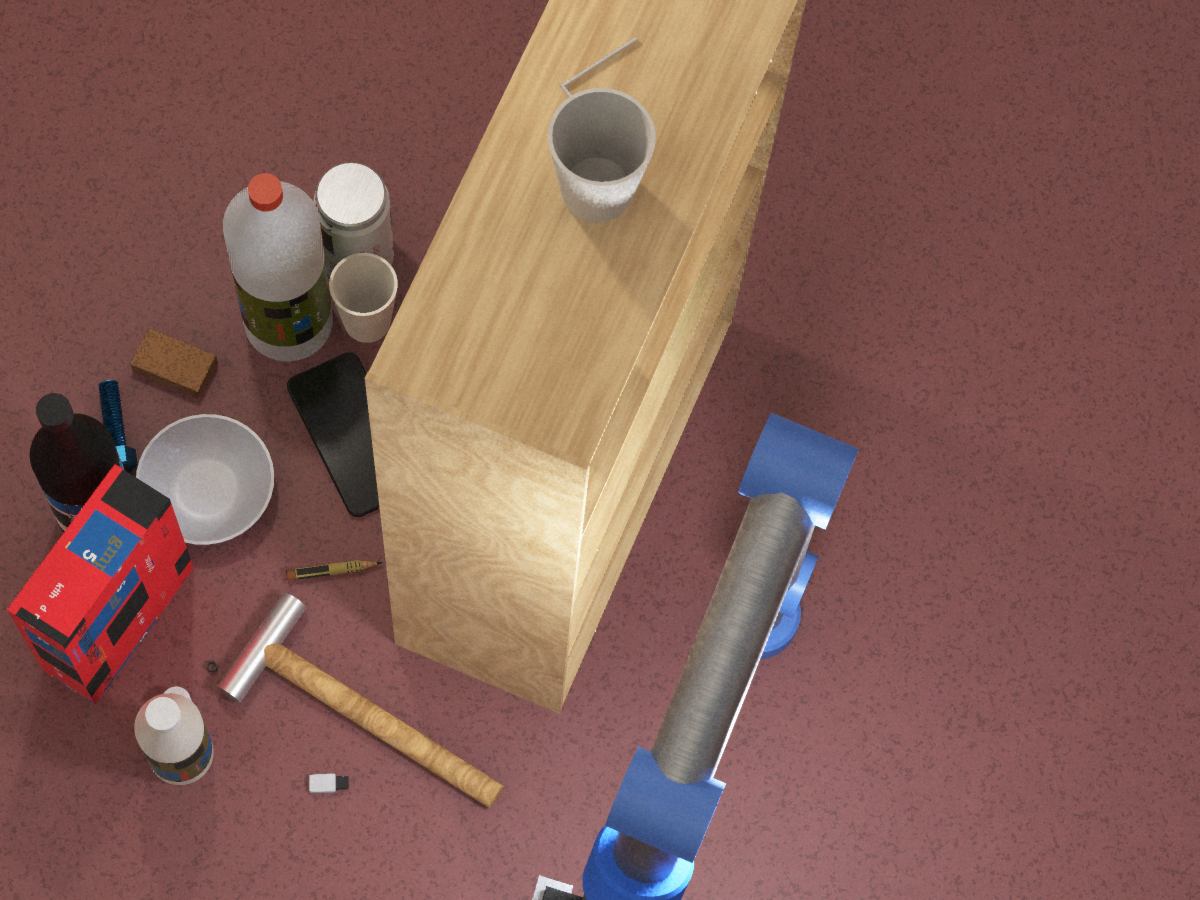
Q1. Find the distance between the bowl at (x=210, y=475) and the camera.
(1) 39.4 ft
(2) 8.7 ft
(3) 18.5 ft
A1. 2

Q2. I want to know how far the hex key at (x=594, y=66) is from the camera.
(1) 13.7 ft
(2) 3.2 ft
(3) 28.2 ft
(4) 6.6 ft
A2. 4

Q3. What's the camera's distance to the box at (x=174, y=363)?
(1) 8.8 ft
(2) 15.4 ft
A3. 1

